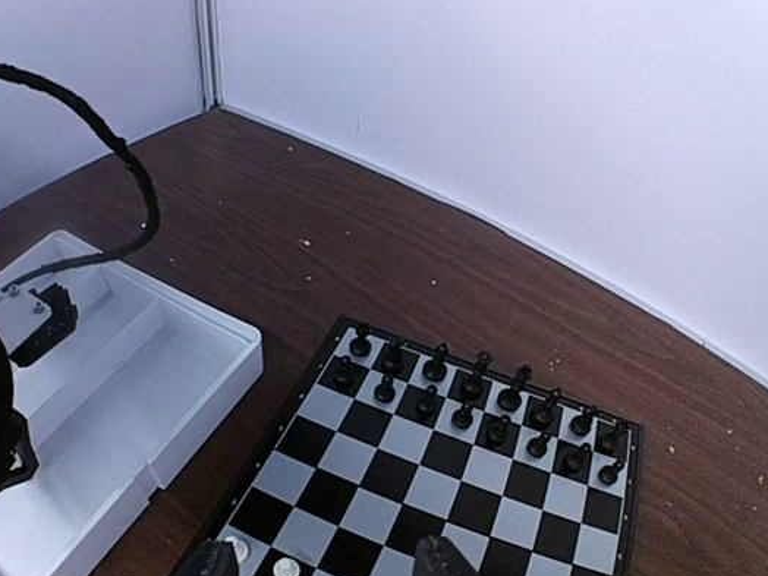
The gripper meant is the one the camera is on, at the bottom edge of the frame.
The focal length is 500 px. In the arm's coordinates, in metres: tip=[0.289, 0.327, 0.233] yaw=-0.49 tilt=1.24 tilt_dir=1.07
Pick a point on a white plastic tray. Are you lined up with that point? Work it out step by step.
White plastic tray: at (129, 396)
Where the gripper would land if it went straight down: below the picture
Gap right in the picture ≈ -0.149 m
Gap up in the picture ≈ 0.192 m
Picture right, in the arm's axes = (cos(yaw), sin(yaw)) = (cos(-0.49), sin(-0.49)) = (0.882, -0.471)
Picture up, in the arm's axes = (-sin(yaw), cos(yaw)) = (0.471, 0.882)
Move = gap right * picture right + gap up * picture up = -0.149 * (0.882, -0.471) + 0.192 * (0.471, 0.882) = (-0.041, 0.240) m
Goal = tip + move = (0.289, 0.327) + (-0.041, 0.240) = (0.248, 0.567) m
Distance to move = sqrt((-0.041)^2 + 0.240^2) = 0.243 m
Lined up (within 0.02 m)? 0.243 >= 0.02, so no
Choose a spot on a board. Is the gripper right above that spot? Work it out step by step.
Board: at (355, 477)
Where the gripper would land if it went straight down: below the picture
Gap right in the picture ≈ 0.026 m
Gap up in the picture ≈ 0.124 m
Picture right, in the arm's axes = (cos(yaw), sin(yaw)) = (cos(-0.49), sin(-0.49)) = (0.882, -0.471)
Picture up, in the arm's axes = (-sin(yaw), cos(yaw)) = (0.471, 0.882)
Move = gap right * picture right + gap up * picture up = 0.026 * (0.882, -0.471) + 0.124 * (0.471, 0.882) = (0.081, 0.097) m
Goal = tip + move = (0.289, 0.327) + (0.081, 0.097) = (0.370, 0.424) m
Distance to move = sqrt(0.081^2 + 0.097^2) = 0.126 m
Lined up (within 0.02 m)? 0.126 >= 0.02, so no
